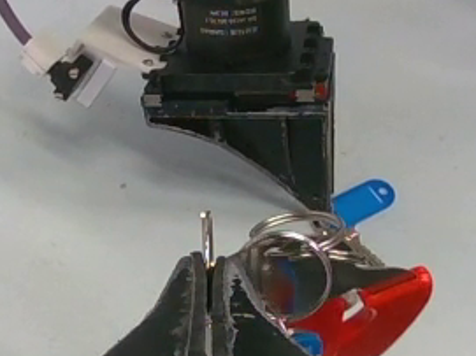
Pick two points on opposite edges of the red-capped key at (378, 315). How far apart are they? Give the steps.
Physical span ≈ 3.4 cm
Endpoints: (324, 349), (432, 284)
Apparent span = √((432 − 324)² + (349 − 284)²) = 126 px
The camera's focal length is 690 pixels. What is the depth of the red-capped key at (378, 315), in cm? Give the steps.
Distance from the camera = focal length × physical span / apparent span = 690 × 3.4 / 126 = 18.6 cm
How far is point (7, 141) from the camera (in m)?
0.474
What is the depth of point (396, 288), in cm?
18.3
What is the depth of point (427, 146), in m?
0.445
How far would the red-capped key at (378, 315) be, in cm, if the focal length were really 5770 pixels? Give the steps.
Distance from the camera = focal length × physical span / apparent span = 5770 × 3.4 / 126 = 155.7 cm
